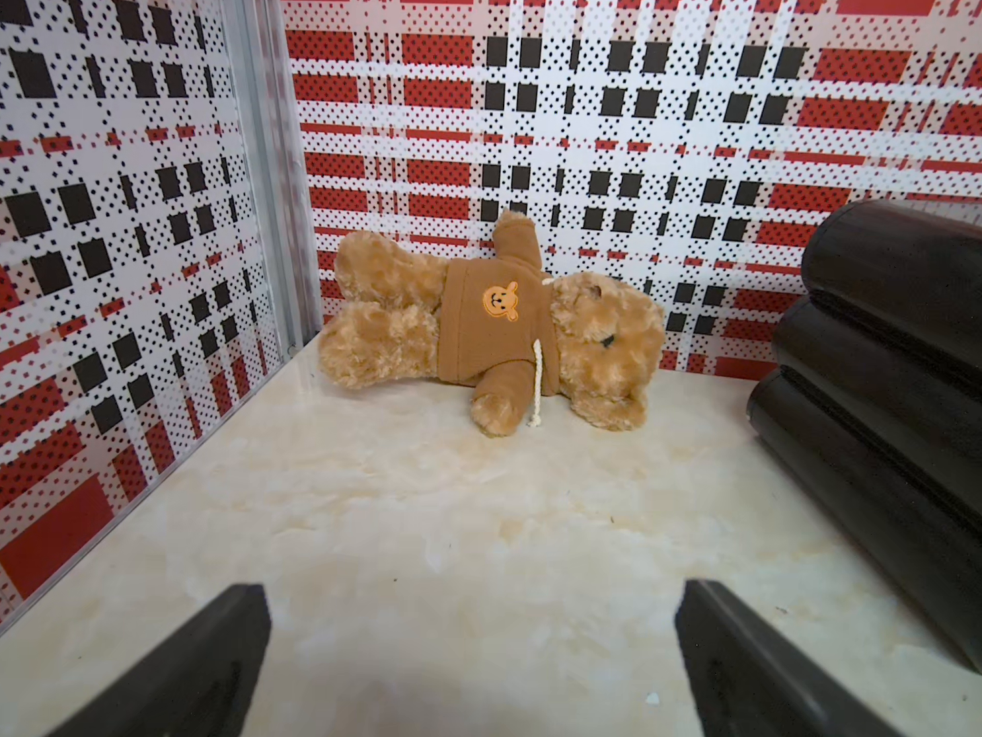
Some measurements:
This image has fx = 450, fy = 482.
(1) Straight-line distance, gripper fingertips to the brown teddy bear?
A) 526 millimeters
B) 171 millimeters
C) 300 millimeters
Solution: C)
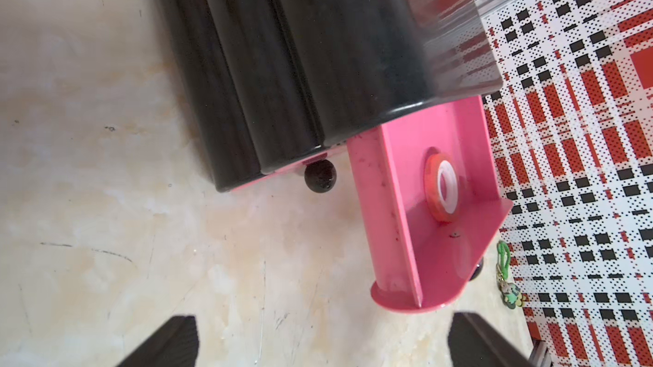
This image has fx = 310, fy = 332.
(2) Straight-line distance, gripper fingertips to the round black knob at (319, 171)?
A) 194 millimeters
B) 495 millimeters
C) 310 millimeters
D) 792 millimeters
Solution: A)
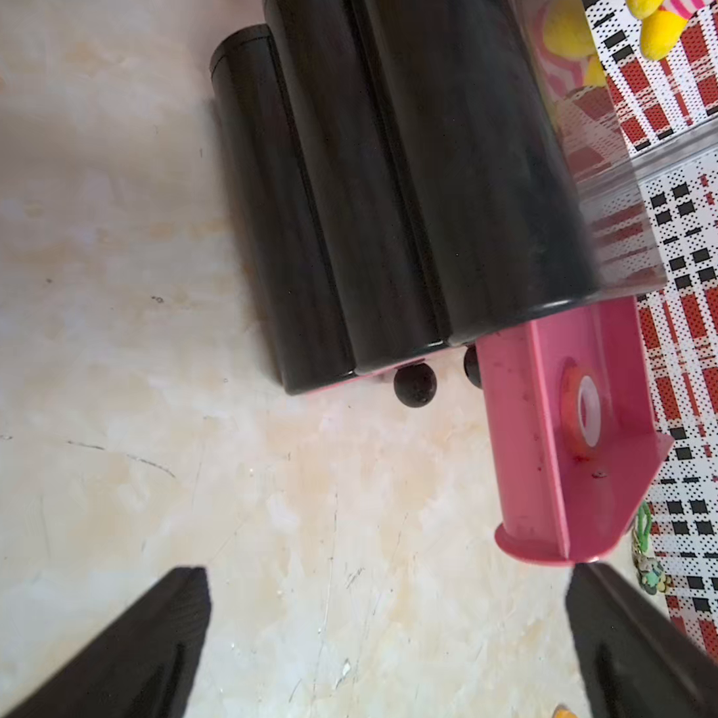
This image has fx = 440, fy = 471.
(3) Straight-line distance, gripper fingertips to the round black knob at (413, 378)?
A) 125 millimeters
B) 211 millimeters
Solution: B)
